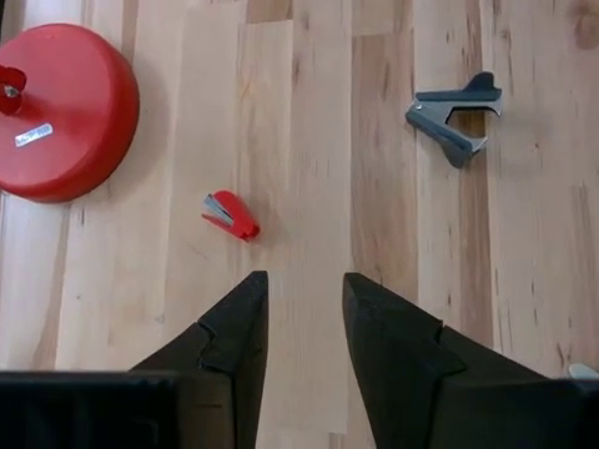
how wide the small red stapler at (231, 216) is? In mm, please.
Approximately 25 millimeters.
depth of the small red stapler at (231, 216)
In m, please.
Approximately 0.28 meters.
